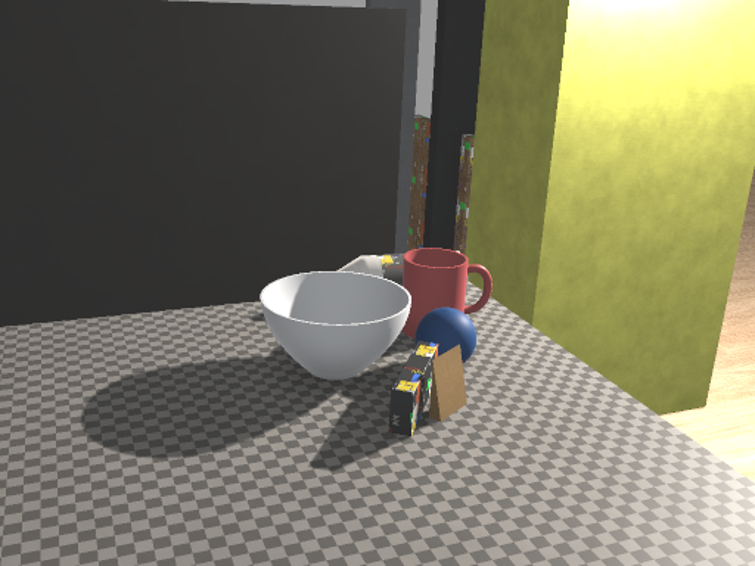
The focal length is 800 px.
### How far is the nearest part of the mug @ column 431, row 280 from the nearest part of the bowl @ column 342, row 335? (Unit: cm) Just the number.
4.5

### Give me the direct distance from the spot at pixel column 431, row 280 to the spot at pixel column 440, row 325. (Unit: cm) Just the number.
8.9

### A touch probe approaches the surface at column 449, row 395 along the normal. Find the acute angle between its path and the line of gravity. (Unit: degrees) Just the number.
77

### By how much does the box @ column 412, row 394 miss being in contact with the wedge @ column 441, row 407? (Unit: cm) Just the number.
0.8

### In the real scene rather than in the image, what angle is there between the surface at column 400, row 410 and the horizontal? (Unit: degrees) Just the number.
90

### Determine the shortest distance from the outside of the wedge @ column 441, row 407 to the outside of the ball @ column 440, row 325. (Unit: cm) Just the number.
4.4

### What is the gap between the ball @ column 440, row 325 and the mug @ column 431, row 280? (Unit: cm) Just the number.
3.2

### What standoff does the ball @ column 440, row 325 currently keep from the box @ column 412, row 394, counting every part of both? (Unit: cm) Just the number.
1.2

